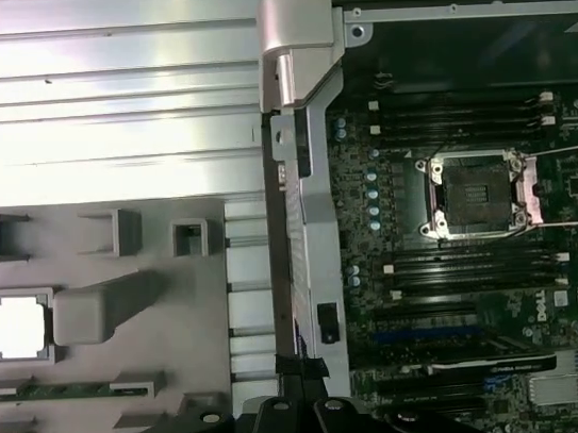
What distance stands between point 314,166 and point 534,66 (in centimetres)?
22.6

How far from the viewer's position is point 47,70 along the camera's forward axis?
0.369 m

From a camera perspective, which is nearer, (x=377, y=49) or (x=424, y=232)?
(x=377, y=49)

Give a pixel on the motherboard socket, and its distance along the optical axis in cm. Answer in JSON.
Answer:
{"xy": [473, 196], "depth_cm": 36.6}

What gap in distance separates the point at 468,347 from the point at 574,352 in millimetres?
122

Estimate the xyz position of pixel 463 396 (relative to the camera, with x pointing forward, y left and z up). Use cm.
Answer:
(35.8, -14.8, -15.2)

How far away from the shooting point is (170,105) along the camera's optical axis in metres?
0.374

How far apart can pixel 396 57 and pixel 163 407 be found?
335mm

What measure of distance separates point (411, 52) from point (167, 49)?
0.220 meters

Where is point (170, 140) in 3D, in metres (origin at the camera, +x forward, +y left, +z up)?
(0.373, 0.106, 0.068)

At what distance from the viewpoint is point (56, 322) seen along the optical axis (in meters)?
0.222

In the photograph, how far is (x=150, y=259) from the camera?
0.363m

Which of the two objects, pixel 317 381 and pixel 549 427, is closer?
pixel 317 381

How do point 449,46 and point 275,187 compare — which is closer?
point 449,46

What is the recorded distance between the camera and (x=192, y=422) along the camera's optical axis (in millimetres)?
103

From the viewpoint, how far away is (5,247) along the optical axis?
13.99 inches

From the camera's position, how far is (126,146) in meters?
0.370

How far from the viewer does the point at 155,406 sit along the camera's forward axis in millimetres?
358
